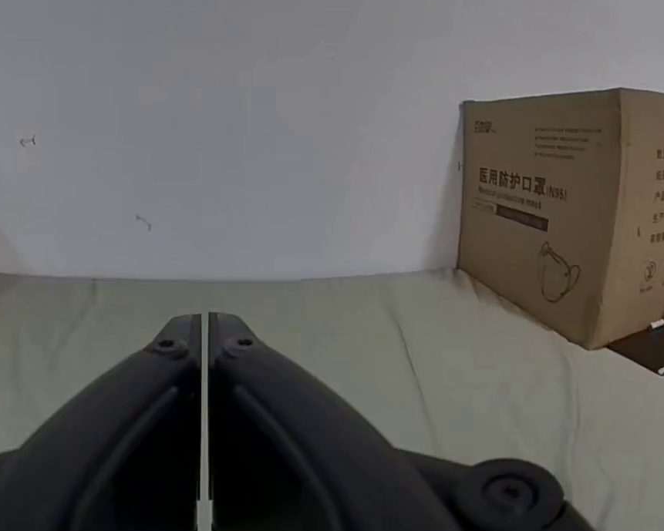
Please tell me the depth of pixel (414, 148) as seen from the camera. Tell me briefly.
The z-distance from the camera to pixel (414, 148) is 1.24 m.

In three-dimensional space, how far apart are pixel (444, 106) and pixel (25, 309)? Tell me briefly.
The distance of pixel (444, 106) from pixel (25, 309) is about 1.24 m.

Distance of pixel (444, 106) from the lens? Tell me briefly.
Relative to the camera, pixel (444, 106) sits at a depth of 1.23 m.

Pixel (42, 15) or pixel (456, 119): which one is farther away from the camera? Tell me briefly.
Of pixel (42, 15) and pixel (456, 119), the one farther from the camera is pixel (456, 119).

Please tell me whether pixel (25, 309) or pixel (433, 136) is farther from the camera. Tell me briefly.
Of the pair pixel (25, 309) and pixel (433, 136), the one farther out is pixel (433, 136).

